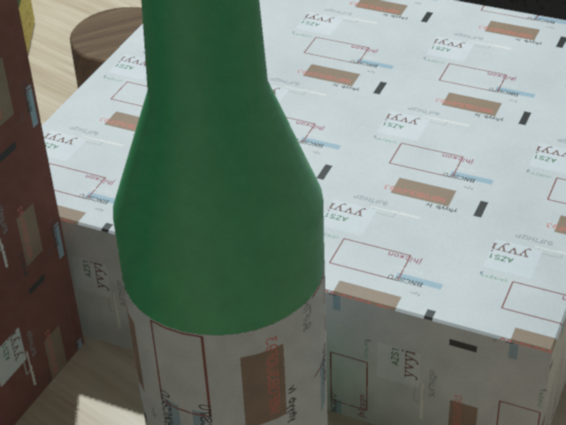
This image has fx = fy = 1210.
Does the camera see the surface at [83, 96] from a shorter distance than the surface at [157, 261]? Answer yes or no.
no

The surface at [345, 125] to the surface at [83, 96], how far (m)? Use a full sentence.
In the real scene, the surface at [345, 125] and the surface at [83, 96] are separated by 0.115 m, point to point.

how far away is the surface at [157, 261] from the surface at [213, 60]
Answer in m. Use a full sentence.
From the surface at [213, 60] to the surface at [157, 261] it is 0.060 m.

